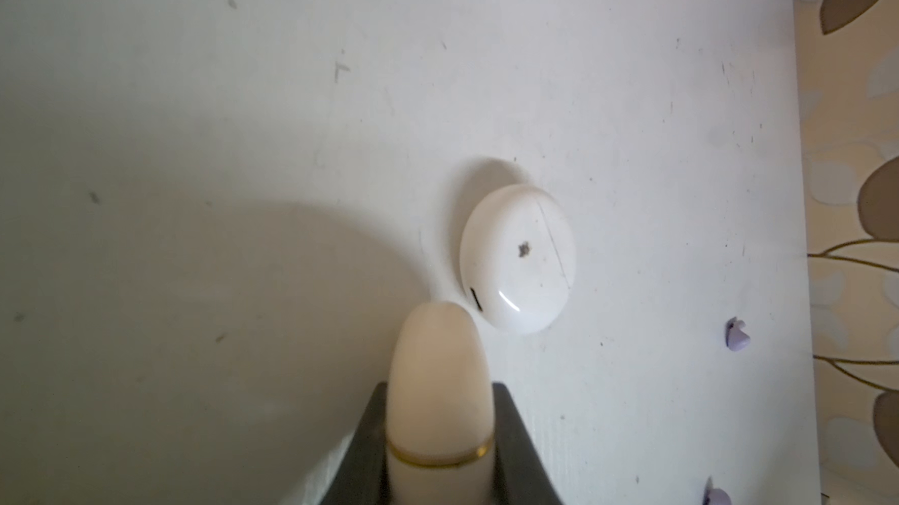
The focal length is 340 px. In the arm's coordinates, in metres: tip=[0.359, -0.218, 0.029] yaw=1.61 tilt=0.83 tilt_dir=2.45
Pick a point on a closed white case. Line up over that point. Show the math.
Closed white case: pixel (517, 259)
Where the gripper would land: (410, 389)
Gap right in the image ≈ 0.027 m
Gap up in the image ≈ 0.038 m
Image right, in the arm's axes = (cos(yaw), sin(yaw)) = (cos(1.61), sin(1.61)) = (-0.039, 0.999)
Image up, in the arm's axes = (-sin(yaw), cos(yaw)) = (-0.999, -0.039)
Move = gap right × image right + gap up × image up = 0.027 × (-0.039, 0.999) + 0.038 × (-0.999, -0.039) = (-0.039, 0.025) m
Goal = tip + move = (0.359, -0.218) + (-0.039, 0.025) = (0.320, -0.193) m
Length of the move = √((-0.039)² + 0.025²) = 0.046 m
Lined up already (within 0.02 m)? 0.046 ≥ 0.02, so no
